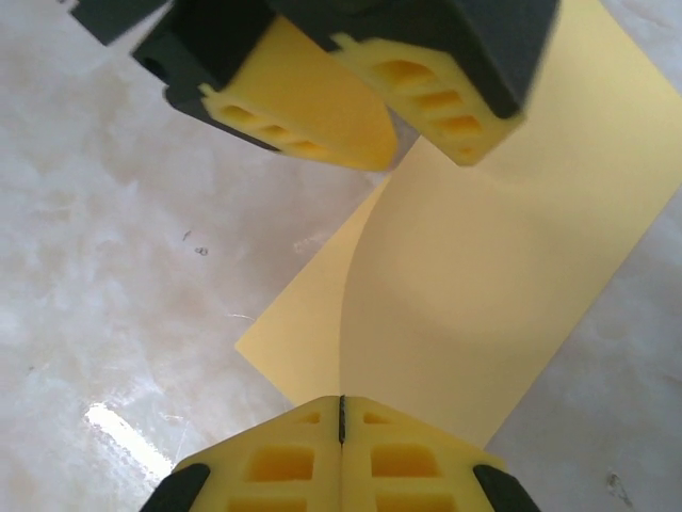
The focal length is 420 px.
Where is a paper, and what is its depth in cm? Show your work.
Pixel: (482, 261)
Edge pixels: (403, 163), (578, 320)
Size in pixels = √((578 − 403)² + (320 − 163)²) = 235 px
True size ≈ 9.4 cm
Distance = focal length × true size / size in pixels = 420 × 9.4 / 235 = 16.8 cm
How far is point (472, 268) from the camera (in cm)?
16.8
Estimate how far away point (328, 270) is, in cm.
17.1
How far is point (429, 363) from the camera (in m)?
0.160
